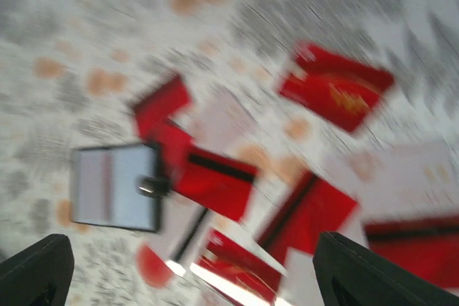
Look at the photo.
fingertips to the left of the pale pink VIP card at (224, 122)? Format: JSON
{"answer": true}
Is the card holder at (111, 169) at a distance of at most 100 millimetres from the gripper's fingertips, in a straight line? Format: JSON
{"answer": false}
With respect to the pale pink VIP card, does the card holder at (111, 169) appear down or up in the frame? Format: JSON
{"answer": "down"}
